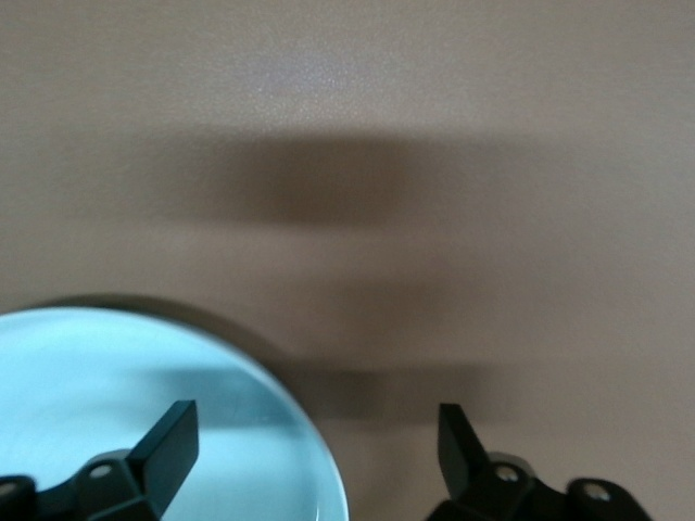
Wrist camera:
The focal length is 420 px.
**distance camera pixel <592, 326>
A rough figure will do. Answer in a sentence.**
Measured from the camera, pixel <592, 326> is 16 centimetres away.

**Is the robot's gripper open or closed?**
It is open.

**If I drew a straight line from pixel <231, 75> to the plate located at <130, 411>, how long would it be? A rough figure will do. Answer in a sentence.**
Taking depth into account, pixel <231, 75> and the plate located at <130, 411> are 13 centimetres apart.

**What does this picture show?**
A black two-fingered gripper is above a plain beige-brown surface, with part of a round, light blue dish visible at the lower left.

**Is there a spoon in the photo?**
No, there is no spoon in view.

